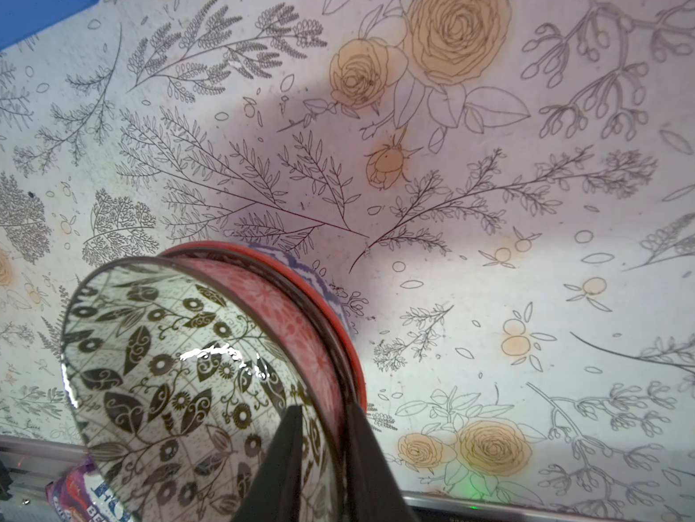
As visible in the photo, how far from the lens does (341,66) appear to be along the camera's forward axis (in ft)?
0.441

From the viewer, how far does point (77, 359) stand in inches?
4.01

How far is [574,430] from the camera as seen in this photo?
0.558 ft

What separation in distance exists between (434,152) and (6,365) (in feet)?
1.366

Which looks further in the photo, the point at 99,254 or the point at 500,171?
the point at 99,254

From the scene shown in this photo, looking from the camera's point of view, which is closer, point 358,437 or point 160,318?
point 358,437

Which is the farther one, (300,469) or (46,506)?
(46,506)

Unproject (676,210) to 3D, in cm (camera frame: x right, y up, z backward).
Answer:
(13.1, 1.9, -13.1)

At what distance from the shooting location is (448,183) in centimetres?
14.2

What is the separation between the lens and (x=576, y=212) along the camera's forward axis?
0.449 feet

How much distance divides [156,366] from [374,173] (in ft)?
0.426

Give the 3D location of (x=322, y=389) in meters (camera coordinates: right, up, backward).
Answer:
(-0.007, -0.030, -0.076)

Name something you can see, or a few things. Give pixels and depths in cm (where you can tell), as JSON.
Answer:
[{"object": "blue bowl", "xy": [313, 281]}, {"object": "black-white bowl", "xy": [160, 363], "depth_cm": 12.7}, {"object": "orange bowl", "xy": [307, 326]}]

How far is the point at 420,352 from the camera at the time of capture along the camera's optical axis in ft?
0.567

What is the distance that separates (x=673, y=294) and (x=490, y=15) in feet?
0.441

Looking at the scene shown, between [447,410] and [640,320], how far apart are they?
0.099 metres

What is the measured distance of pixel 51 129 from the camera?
0.173m

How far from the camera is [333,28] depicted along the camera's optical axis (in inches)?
5.12
